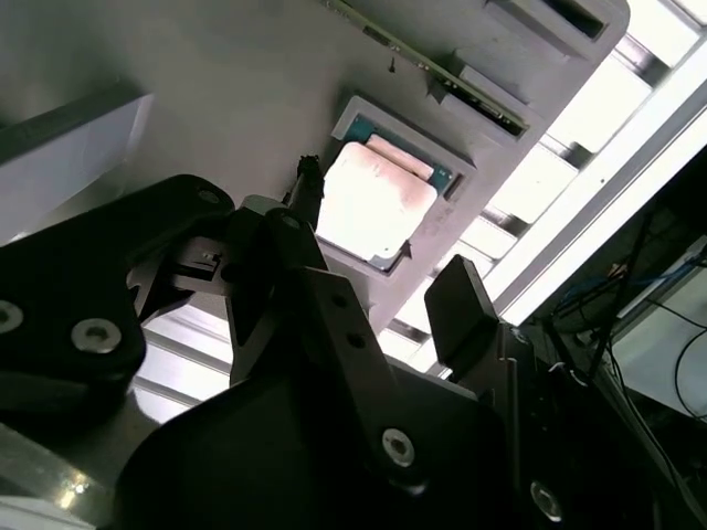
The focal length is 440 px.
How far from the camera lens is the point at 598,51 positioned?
0.14 meters

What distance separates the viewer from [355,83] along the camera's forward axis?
16.6 cm

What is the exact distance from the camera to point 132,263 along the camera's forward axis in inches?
3.18

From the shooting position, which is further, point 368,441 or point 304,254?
point 304,254

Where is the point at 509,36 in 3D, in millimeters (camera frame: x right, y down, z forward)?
(57, -81, 156)

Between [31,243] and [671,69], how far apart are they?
21.4cm

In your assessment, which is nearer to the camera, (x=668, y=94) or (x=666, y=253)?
(x=668, y=94)

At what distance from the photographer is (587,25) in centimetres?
13.6

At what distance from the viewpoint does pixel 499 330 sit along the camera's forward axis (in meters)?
0.12

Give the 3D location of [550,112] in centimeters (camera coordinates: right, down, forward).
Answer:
(7.8, -5.9, 17.0)

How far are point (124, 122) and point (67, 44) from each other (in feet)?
0.12

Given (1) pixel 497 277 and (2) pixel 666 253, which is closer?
(1) pixel 497 277

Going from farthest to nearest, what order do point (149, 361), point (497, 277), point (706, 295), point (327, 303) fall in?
point (706, 295), point (149, 361), point (497, 277), point (327, 303)

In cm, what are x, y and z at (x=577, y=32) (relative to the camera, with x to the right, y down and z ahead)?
(7.0, -7.1, 13.4)

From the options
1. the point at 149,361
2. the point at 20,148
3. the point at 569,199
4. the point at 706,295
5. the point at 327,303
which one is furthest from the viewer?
the point at 706,295

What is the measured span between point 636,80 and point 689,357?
1.35 metres

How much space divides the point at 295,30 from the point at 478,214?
0.349ft

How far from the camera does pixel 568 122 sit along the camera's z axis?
0.18 meters

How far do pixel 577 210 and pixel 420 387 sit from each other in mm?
152

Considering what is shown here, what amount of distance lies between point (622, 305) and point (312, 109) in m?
1.05

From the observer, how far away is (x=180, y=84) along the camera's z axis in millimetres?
168

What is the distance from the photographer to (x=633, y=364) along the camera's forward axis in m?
1.21

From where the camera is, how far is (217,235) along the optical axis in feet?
0.34
